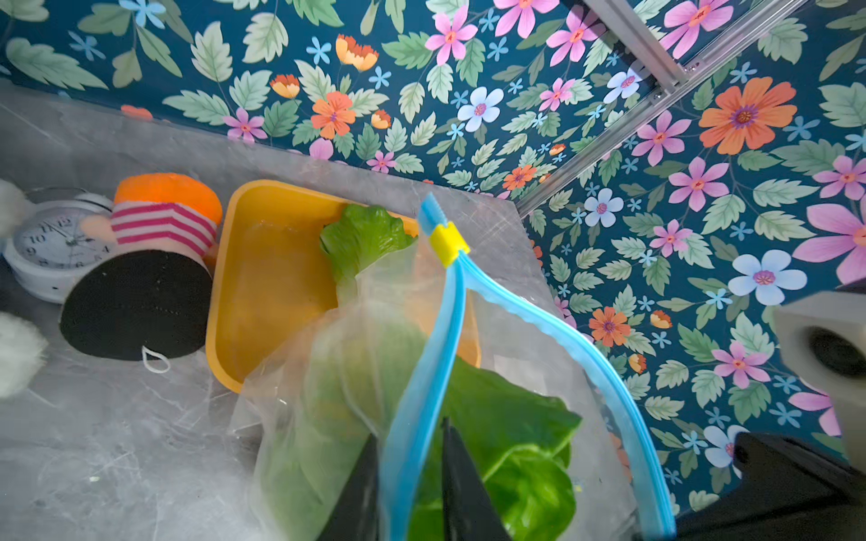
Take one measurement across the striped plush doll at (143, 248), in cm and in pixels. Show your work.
Actual size ~ 16.1 cm
Edge pixels: (128, 359), (154, 173)
Size in pixels = sqrt((154 - 128)**2 + (359 - 173)**2) = 188 px
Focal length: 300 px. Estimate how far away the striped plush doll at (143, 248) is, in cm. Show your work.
Depth = focal length * actual size / size in pixels = 300 * 16.1 / 188 = 25.7 cm
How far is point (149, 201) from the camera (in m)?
0.280
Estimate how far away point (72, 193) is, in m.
0.323
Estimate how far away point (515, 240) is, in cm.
78.2
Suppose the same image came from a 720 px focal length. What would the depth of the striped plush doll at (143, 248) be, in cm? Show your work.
Depth = focal length * actual size / size in pixels = 720 * 16.1 / 188 = 61.7 cm
